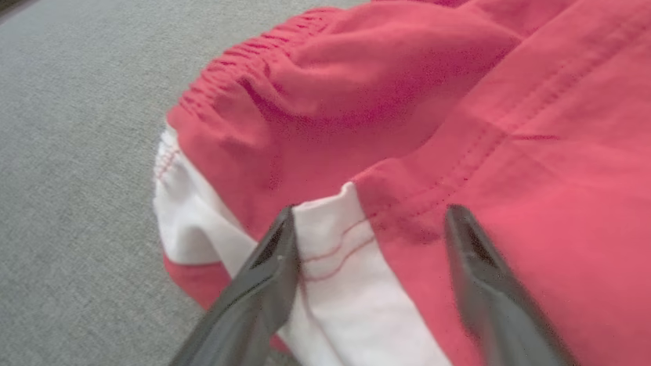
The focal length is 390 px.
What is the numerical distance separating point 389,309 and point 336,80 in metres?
0.065

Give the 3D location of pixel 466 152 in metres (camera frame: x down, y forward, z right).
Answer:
(-0.009, 0.107, 0.041)

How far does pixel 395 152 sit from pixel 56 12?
14.93 inches

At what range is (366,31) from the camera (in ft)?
0.373

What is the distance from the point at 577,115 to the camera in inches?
3.81

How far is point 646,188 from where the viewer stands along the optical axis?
0.081 m

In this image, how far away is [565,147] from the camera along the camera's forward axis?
9.6 centimetres

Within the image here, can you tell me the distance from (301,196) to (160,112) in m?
0.120

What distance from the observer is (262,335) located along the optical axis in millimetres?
84

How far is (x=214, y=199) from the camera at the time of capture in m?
0.108

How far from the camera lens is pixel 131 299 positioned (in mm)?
142

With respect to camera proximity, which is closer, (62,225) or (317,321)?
(317,321)

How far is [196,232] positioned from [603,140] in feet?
0.360

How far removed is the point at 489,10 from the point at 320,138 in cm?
7.2

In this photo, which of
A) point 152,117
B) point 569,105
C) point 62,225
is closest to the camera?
point 569,105

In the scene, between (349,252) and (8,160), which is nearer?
(349,252)

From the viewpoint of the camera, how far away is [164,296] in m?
0.138

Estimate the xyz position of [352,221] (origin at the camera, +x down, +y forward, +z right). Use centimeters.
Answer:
(1.1, 11.0, 0.8)

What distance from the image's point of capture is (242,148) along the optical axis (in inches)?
4.44

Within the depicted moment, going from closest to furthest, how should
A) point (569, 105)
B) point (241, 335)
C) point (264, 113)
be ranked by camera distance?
point (241, 335) < point (569, 105) < point (264, 113)

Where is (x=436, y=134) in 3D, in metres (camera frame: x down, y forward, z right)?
(-0.015, 0.114, 0.034)

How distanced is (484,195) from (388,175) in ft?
0.089

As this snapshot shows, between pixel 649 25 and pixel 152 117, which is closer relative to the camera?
pixel 649 25
